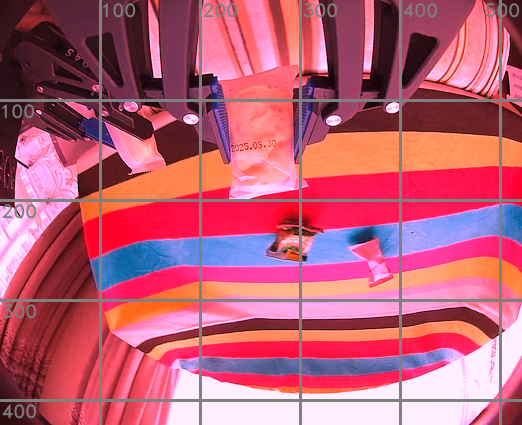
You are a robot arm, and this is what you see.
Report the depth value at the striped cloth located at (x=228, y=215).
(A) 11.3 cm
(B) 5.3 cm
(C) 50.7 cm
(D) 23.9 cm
D
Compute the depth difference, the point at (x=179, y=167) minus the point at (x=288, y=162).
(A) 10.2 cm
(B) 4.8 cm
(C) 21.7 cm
A
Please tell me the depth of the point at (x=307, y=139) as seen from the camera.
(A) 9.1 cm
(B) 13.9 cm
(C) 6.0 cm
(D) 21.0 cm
A
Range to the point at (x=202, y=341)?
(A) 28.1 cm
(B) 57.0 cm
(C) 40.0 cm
C
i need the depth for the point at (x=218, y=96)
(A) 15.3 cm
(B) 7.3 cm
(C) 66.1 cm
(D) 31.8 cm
B
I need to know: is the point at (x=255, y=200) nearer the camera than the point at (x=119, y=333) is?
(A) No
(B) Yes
B
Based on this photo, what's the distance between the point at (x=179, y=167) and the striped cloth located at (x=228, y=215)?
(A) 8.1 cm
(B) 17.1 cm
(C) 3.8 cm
A
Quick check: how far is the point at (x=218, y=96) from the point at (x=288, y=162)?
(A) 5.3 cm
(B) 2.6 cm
A
